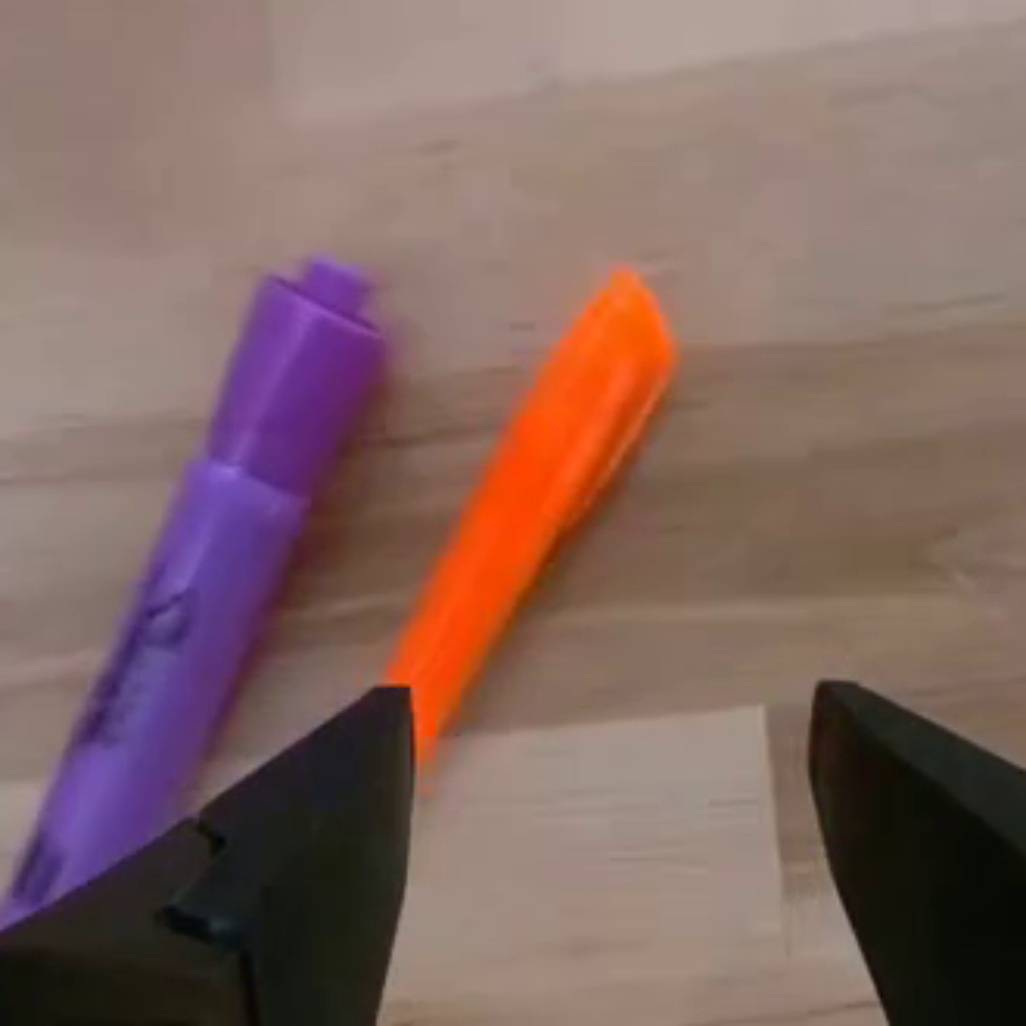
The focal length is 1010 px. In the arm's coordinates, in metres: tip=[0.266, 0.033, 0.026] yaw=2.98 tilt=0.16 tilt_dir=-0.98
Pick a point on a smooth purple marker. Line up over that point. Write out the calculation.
Smooth purple marker: pixel (184, 598)
Spot straight below the gripper: (631, 610)
Offset right in the picture: about -0.062 m
Offset up in the picture: about 0.003 m
Picture right, in the arm's axes = (cos(yaw), sin(yaw)) = (cos(2.98), sin(2.98)) = (-0.987, 0.161)
Picture up, in the arm's axes = (-sin(yaw), cos(yaw)) = (-0.161, -0.987)
Move = offset right * picture right + offset up * picture up = -0.062 * (-0.987, 0.161) + 0.003 * (-0.161, -0.987) = (0.061, -0.013) m
Target = tip + move = (0.266, 0.033) + (0.061, -0.013) = (0.327, 0.020) m
Length of the move = sqrt(0.061^2 + (-0.013)^2) = 0.062 m
Lined up before the move (within 0.02 m)? 0.062 >= 0.02, so no
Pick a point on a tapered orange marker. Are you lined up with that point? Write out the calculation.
Tapered orange marker: pixel (526, 502)
Spot straight below the gripper: (631, 610)
Offset right in the picture: about -0.015 m
Offset up in the picture: about 0.017 m
Picture right, in the arm's axes = (cos(yaw), sin(yaw)) = (cos(2.98), sin(2.98)) = (-0.987, 0.161)
Picture up, in the arm's axes = (-sin(yaw), cos(yaw)) = (-0.161, -0.987)
Move = offset right * picture right + offset up * picture up = -0.015 * (-0.987, 0.161) + 0.017 * (-0.161, -0.987) = (0.012, -0.019) m
Target = tip + move = (0.266, 0.033) + (0.012, -0.019) = (0.278, 0.014) m
Length of the move = sqrt(0.012^2 + (-0.019)^2) = 0.022 m
Lined up (within 0.02 m)? 0.022 >= 0.02, so no
